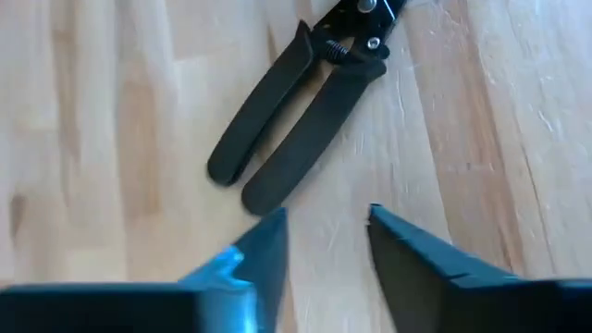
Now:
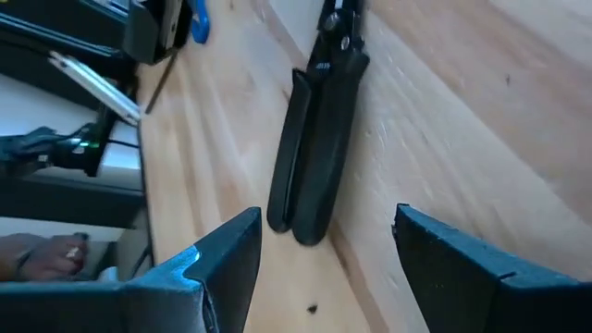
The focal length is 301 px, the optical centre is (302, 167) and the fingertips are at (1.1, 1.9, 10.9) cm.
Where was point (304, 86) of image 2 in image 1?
[309, 52]
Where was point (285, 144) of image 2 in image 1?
[258, 103]
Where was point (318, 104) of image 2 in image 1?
[311, 76]
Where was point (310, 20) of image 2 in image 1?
out of view
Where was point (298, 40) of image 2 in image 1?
out of view
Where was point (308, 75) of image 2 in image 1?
[314, 40]
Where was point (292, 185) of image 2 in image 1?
[252, 145]
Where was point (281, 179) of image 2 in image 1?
[242, 137]
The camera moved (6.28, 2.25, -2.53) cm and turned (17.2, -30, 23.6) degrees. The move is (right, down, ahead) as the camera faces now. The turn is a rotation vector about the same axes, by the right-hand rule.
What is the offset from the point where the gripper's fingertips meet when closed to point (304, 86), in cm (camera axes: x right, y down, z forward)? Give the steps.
In image 1: (309, 52)
Lens distortion: small
Without the rotation = (309, 52) rotated by (-17.2, 30, -23.6) degrees = (440, 112)
Parallax in x = 440 - 304 = 136 px
Pixels from centre = 440 - 302 = 138 px
Depth = (focal length * move right - pixels from centre * move ahead) / parallax = (301 * 6.28 - 138 * (-2.53)) / 136 = (1890.28 - (-349.14)) / 136 = 2239.42 / 136 = 16.5 cm
Right of the camera = (x - centre x) * depth / focal length = (304 - 302) * 16.5 / 301 = 0.1 cm
Down from the camera = (y - centre y) * depth / focal length = (86 - 167) * 16.5 / 301 = -4.4 cm
From the fingertips = (right, down, depth) - fingertips = (0.1, -4.4, 16.5) - (1.1, 1.9, 10.9) = (-1.0, -6.3, 5.6) cm
Between the fingers? no
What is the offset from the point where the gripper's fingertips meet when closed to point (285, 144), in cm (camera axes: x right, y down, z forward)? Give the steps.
In image 1: (258, 103)
Lens distortion: small
Without the rotation = (258, 103) rotated by (-17.2, 30, -23.6) degrees = (413, 183)
Parallax in x = 413 - 285 = 128 px
Pixels from centre = 413 - 302 = 111 px
Depth = (focal length * move right - pixels from centre * move ahead) / parallax = (301 * 6.28 - 111 * (-2.53)) / 128 = (1890.28 - (-280.83)) / 128 = 2171.11 / 128 = 17.0 cm
Right of the camera = (x - centre x) * depth / focal length = (285 - 302) * 17.0 / 301 = -1.0 cm
Down from the camera = (y - centre y) * depth / focal length = (144 - 167) * 17.0 / 301 = -1.3 cm
From the fingertips = (right, down, depth) - fingertips = (-1.0, -1.3, 17.0) - (1.1, 1.9, 10.9) = (-2.1, -3.2, 6.1) cm
Between the fingers? no
